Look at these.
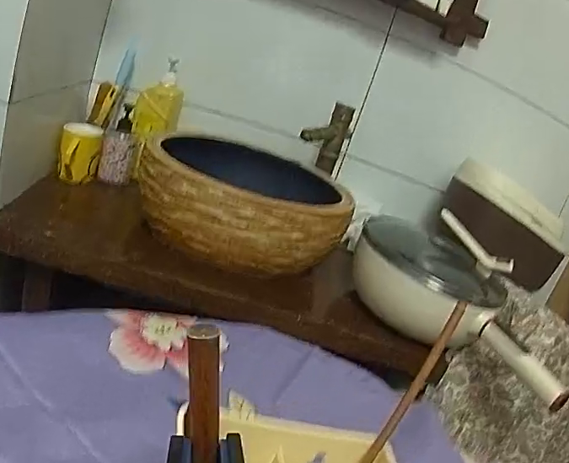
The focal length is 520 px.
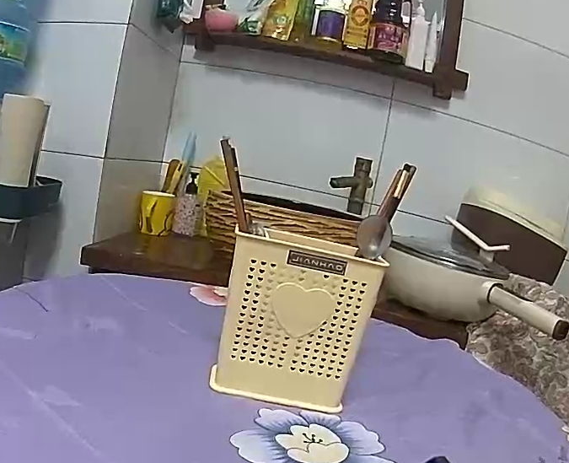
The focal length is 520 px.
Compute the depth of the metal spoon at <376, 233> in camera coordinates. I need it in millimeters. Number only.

526

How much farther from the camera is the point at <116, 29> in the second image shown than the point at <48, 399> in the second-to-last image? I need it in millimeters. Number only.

586

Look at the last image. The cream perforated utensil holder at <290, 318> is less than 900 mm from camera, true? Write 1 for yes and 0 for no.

1

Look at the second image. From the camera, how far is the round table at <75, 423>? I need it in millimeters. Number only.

353

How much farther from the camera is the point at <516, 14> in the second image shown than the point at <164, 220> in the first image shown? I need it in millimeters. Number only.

532

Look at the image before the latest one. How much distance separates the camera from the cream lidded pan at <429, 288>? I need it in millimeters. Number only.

771

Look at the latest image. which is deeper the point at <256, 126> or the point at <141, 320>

point at <256, 126>

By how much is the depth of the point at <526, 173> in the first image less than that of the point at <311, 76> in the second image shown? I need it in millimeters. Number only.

204

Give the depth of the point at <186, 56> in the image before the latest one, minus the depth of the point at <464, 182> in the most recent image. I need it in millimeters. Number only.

-319

